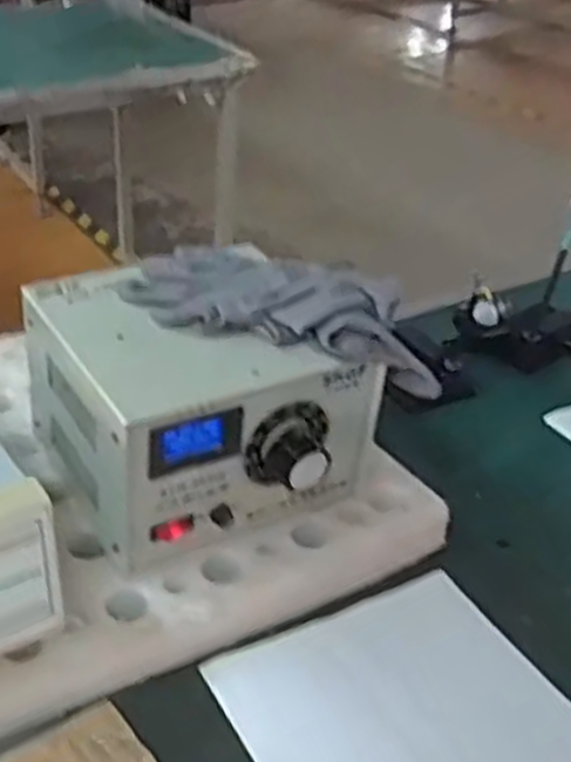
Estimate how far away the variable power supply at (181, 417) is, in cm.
64.4
